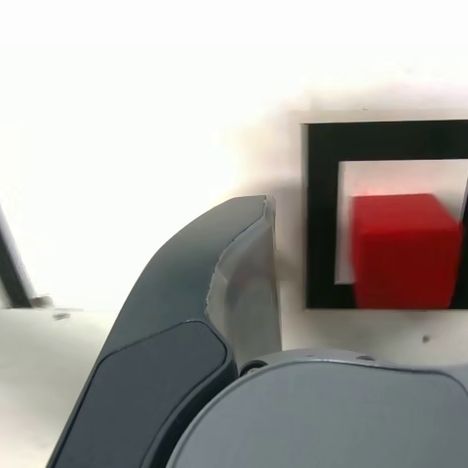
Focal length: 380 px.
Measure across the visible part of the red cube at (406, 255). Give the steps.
Physical size: about 5.4 cm
Edge pixels: (406, 195), (406, 308)
Size in the image = 308 - 195 = 113 px
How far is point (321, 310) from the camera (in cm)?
22.3
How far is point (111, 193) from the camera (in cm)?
20.0
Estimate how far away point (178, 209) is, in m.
0.201
